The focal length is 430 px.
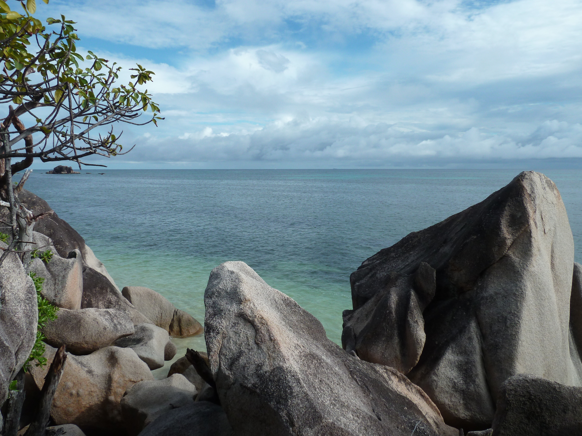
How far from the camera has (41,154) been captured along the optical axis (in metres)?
3.19

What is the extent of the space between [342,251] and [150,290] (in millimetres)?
14396

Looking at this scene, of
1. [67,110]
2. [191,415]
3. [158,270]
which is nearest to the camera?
[67,110]

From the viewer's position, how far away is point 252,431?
4.62m

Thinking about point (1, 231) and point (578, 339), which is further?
point (1, 231)

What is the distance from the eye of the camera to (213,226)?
35668 mm

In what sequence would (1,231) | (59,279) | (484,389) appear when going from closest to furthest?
(484,389) → (59,279) → (1,231)

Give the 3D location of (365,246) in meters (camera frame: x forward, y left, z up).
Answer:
(27.47, -4.73, -1.82)

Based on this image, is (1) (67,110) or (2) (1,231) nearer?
(1) (67,110)

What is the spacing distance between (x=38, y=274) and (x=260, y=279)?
5.92 meters

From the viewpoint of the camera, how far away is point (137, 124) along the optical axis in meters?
5.52

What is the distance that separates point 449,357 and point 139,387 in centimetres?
521

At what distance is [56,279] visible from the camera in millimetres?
9924

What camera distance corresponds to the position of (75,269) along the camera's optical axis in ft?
34.3

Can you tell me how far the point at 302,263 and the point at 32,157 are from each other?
19.8m

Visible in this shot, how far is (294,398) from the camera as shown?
4482 millimetres

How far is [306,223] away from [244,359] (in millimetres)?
32545

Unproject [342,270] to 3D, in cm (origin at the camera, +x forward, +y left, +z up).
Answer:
(2155, -256, -263)

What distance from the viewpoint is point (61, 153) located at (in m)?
3.73

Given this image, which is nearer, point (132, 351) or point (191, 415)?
point (191, 415)

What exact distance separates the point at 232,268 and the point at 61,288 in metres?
6.18

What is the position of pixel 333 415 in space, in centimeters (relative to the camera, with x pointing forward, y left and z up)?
(453, -45, -209)

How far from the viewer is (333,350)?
5.82 meters
